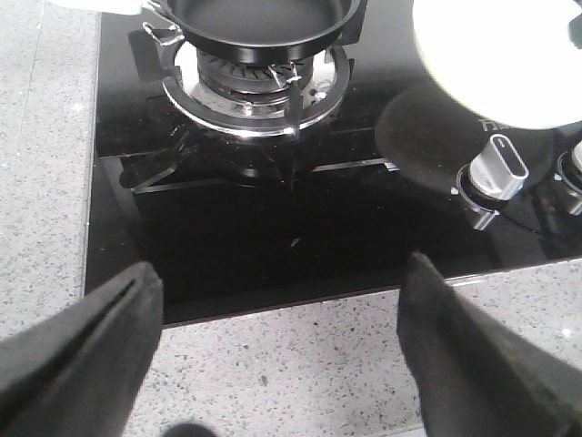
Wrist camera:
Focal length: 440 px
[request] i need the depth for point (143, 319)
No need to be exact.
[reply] 10 cm
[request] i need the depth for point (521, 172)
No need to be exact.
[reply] 33 cm
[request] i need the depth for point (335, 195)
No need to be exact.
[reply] 35 cm
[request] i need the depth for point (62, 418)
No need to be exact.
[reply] 7 cm
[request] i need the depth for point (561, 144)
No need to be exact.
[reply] 40 cm
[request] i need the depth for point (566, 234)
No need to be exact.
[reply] 35 cm
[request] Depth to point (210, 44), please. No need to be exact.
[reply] 33 cm
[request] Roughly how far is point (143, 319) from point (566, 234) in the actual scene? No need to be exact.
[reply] 35 cm
